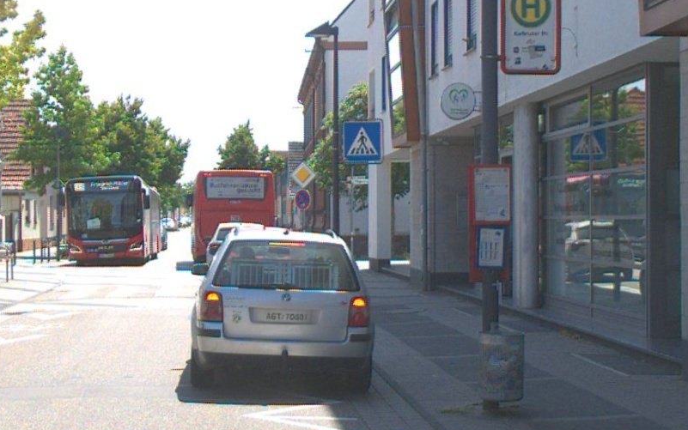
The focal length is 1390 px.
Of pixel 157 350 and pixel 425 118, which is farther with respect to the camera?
pixel 425 118

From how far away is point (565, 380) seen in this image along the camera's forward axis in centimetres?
1351

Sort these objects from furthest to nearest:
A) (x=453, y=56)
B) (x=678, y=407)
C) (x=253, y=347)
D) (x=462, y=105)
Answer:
(x=453, y=56), (x=462, y=105), (x=253, y=347), (x=678, y=407)

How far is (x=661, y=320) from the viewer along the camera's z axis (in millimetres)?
16179

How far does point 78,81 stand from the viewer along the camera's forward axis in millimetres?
64113

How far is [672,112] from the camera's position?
52.9ft

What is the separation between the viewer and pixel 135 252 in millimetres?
46128

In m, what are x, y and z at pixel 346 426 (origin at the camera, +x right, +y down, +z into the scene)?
(0.02, 1.55, 10.65)

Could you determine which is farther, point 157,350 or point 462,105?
point 462,105

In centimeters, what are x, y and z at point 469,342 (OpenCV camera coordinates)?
(159, 155, 1782)

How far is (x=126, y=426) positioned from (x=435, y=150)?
20313 mm

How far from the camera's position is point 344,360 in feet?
40.1

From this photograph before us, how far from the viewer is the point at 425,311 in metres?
23.6

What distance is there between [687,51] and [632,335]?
399cm

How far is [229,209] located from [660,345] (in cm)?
2801

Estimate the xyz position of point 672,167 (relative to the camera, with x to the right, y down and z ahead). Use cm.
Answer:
(376, -52, 1616)

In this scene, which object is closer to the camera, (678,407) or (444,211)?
(678,407)

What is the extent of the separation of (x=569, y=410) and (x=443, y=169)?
18.9 m

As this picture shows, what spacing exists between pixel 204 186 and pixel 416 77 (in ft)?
46.4

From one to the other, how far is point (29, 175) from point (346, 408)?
199 feet

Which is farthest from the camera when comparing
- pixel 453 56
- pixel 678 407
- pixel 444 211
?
pixel 444 211

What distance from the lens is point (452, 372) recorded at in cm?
1451

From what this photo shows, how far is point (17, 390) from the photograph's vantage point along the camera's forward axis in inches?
502
